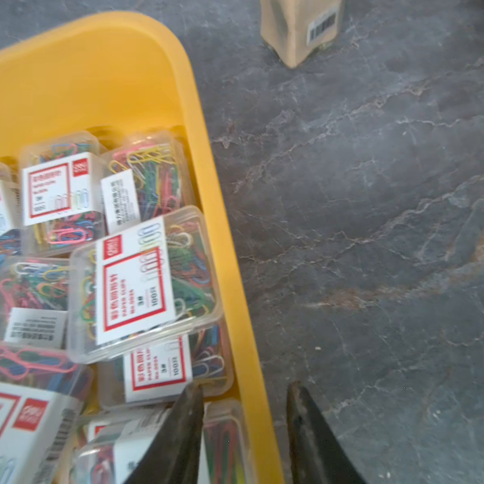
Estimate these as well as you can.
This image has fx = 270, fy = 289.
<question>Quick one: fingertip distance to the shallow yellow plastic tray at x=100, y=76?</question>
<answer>16.8 centimeters.</answer>
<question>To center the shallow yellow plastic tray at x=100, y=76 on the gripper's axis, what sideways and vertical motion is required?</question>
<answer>8.1 centimeters left / 9.7 centimeters up.</answer>
